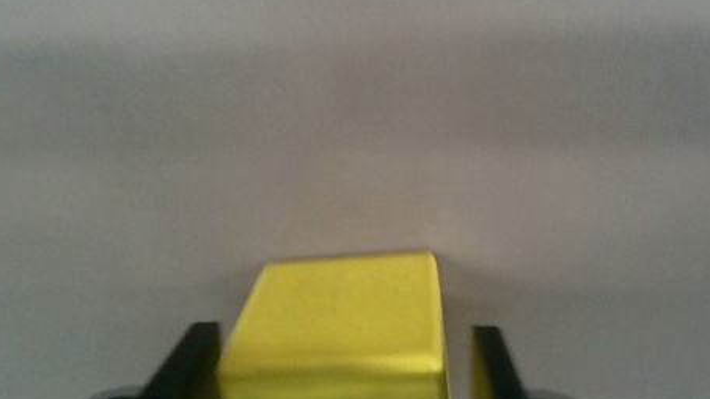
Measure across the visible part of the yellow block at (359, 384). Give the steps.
Physical span ≈ 4.9 cm
Opposite edges: (221, 394), (447, 378)
Apparent span = √((447 − 221)² + (394 − 378)²) = 227 px
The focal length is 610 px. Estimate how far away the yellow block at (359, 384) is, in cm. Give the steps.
Depth = focal length × physical span ÷ apparent span = 610 × 4.9 ÷ 227 = 13.2 cm
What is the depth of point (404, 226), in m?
0.169
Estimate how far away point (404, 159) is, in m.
0.163
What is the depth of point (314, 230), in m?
0.171
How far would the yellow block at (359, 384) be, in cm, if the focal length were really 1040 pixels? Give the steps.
Depth = focal length × physical span ÷ apparent span = 1040 × 4.9 ÷ 227 = 22.4 cm
